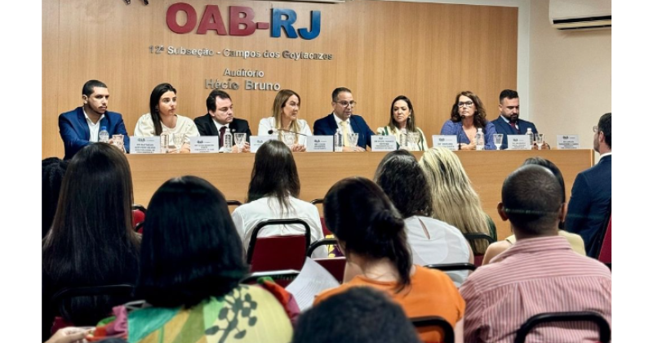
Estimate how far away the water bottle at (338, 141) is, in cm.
575.8
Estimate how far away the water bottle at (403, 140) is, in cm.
598.8
